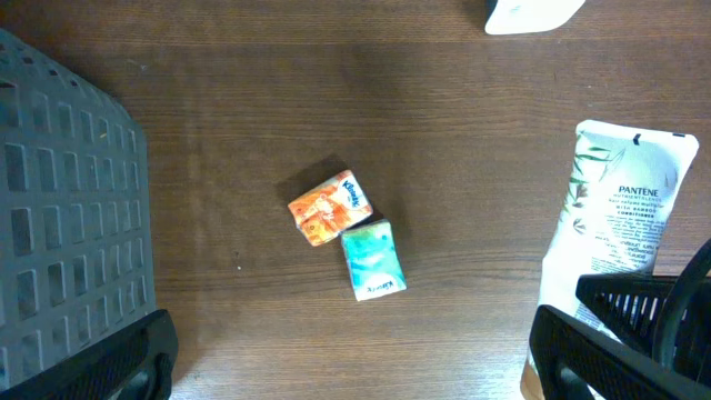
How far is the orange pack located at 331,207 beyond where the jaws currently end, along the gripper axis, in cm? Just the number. 26.3
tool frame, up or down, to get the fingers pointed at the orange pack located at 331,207 down
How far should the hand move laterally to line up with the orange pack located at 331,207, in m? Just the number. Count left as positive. 0.026
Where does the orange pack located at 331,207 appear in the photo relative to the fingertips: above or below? above
